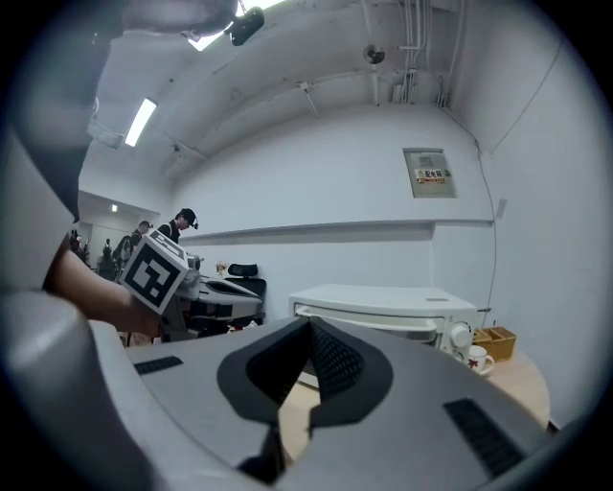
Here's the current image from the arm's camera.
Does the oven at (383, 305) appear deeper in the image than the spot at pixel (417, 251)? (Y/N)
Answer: N
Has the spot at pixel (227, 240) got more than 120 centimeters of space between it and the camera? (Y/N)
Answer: Y
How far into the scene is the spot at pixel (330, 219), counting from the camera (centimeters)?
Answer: 133.1 centimeters
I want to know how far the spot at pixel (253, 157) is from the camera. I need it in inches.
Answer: 71.5 inches
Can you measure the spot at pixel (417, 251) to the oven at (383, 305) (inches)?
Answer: 48.0 inches
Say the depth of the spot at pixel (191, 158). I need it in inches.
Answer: 90.8 inches
